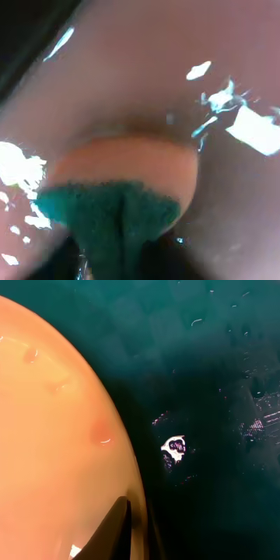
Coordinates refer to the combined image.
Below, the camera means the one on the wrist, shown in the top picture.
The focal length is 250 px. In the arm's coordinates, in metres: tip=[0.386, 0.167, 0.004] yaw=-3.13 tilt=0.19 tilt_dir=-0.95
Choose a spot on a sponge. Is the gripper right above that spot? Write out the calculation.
Sponge: at (116, 194)
Going straight down, the gripper lands at: (116, 223)
Gap right in the picture ≈ 0.002 m
Gap up in the picture ≈ 0.026 m
Picture right, in the arm's axes = (cos(yaw), sin(yaw)) = (cos(-3.13), sin(-3.13)) = (-1.000, -0.012)
Picture up, in the arm's axes = (-sin(yaw), cos(yaw)) = (0.012, -1.000)
Move = gap right * picture right + gap up * picture up = 0.002 * (-1.000, -0.012) + 0.026 * (0.012, -1.000) = (-0.002, -0.026) m
New position = tip + move = (0.386, 0.167) + (-0.002, -0.026) = (0.384, 0.141) m
Length of the move = sqrt((-0.002)^2 + (-0.026)^2) = 0.026 m
Lined up (within 0.02 m)? 0.026 >= 0.02, so no
